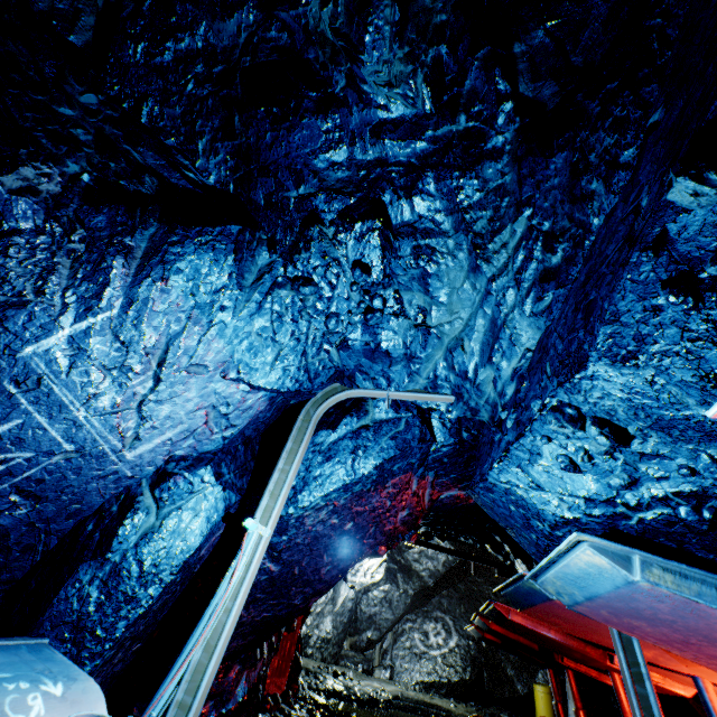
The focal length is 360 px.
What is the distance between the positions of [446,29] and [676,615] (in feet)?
14.0

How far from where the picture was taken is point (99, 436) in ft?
9.84

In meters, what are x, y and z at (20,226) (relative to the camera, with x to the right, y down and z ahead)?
(-2.19, -0.85, 2.33)

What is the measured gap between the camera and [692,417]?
167 cm

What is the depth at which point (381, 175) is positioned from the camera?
9.80ft

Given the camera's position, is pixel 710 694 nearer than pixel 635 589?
No

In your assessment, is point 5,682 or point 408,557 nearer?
point 5,682

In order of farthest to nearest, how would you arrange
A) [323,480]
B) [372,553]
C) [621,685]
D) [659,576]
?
[621,685], [372,553], [323,480], [659,576]

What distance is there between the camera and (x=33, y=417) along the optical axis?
2670 millimetres

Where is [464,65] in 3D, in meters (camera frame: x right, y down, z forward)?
(0.76, -2.09, 2.56)

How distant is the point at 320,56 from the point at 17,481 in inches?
154

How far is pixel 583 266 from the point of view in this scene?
2.41m

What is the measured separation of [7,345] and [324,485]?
2.92 m

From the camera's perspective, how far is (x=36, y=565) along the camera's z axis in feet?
9.89

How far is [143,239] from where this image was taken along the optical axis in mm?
2752

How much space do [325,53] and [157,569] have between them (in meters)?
4.42

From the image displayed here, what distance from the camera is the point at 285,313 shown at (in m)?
3.58

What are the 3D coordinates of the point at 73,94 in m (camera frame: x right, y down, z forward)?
(-2.04, -1.88, 2.56)

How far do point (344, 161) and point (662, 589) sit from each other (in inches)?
149

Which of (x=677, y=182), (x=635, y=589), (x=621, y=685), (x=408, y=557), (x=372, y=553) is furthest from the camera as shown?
(x=408, y=557)

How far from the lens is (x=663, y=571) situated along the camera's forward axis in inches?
90.3

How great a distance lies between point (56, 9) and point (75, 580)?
4.28m
